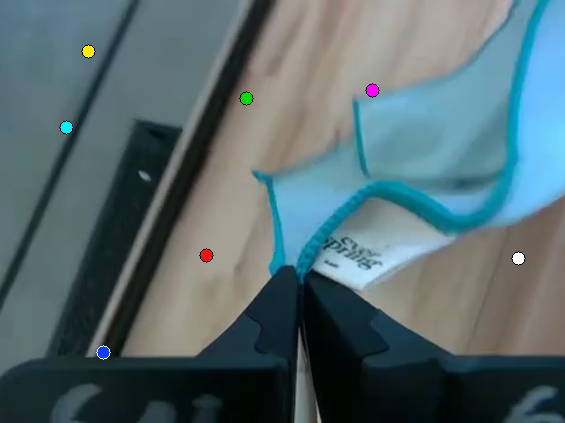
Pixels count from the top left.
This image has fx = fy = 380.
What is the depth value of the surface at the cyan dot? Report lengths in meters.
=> 1.801
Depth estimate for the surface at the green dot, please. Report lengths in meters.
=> 0.463
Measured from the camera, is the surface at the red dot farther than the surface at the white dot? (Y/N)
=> Y
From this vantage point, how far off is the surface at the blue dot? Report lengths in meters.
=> 0.426
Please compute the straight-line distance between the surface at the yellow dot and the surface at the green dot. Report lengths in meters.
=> 1.839
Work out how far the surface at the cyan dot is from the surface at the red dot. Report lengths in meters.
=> 1.744
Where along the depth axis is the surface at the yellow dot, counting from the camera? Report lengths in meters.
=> 1.886
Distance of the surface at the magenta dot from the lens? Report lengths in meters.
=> 0.411
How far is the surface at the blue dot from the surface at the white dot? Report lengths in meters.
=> 0.434
